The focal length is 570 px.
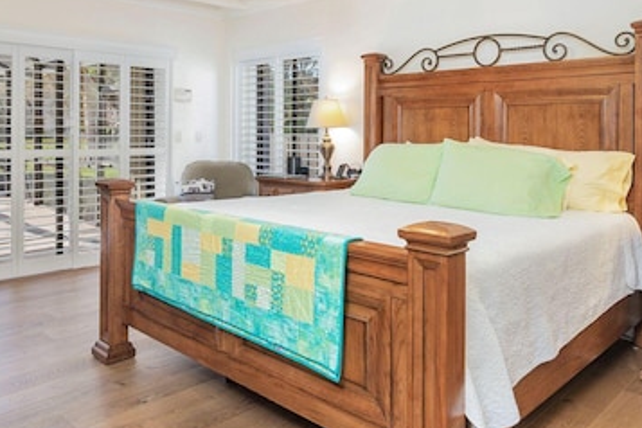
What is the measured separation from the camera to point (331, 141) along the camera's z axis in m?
4.74

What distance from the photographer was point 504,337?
6.26ft

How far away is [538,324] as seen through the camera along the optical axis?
209 centimetres

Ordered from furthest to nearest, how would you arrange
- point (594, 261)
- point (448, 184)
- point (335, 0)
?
point (335, 0) → point (448, 184) → point (594, 261)

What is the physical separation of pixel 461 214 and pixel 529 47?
144cm

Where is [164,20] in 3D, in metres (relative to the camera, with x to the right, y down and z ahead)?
(-1.53, -1.90, 5.40)

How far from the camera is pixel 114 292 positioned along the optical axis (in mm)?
3062

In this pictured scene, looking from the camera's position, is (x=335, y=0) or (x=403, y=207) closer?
(x=403, y=207)

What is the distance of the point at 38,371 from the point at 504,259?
233 centimetres

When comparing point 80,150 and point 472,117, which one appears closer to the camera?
point 472,117

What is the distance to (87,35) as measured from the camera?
192 inches

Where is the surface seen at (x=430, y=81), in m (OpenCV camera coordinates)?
(0.79, -0.96, 4.00)

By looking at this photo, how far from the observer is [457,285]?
5.49 feet

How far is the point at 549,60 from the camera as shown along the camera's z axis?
3504 mm

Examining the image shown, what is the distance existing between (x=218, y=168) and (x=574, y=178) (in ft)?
9.78

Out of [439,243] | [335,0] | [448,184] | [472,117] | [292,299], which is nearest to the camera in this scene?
[439,243]

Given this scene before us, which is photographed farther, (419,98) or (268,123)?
(268,123)

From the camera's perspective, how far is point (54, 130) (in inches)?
189

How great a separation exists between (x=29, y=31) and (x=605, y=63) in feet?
14.1

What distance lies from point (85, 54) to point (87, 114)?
520mm

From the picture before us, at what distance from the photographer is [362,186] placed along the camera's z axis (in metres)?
3.65

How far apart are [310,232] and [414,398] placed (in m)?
0.67

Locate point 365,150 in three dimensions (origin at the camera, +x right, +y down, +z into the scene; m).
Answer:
(0.36, -0.51, 4.45)
